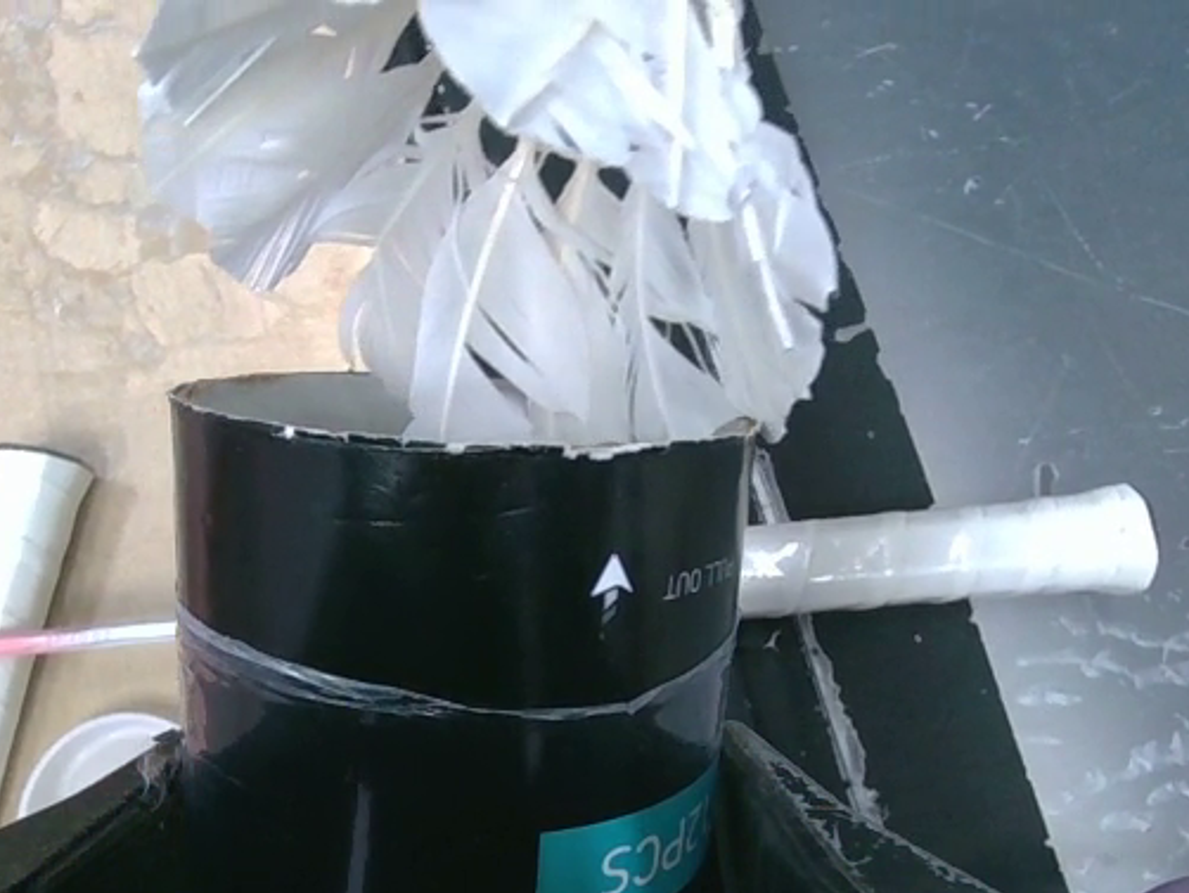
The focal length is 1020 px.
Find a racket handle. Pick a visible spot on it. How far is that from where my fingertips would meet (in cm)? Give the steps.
Where the fingertips would meet: at (477, 751), depth ≈ 14.8 cm
Racket handle: at (1071, 543), depth ≈ 27.5 cm
Ahead = object depth − fingertip depth = 27.5 − 14.8 = 12.7 cm
Right of the fingertips ≈ 15.5 cm
Down from the fingertips ≈ -3.4 cm
Total distance = √(ahead² + right² + down²) = √(12.7² + 15.5² + (-3.4)²) = 20.3 cm
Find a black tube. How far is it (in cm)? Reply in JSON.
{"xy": [463, 605], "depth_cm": 9.0}
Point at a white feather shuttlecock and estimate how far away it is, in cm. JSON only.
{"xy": [595, 285], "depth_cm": 10.3}
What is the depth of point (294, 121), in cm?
9.9
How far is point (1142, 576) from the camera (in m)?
0.274
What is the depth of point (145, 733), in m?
0.312
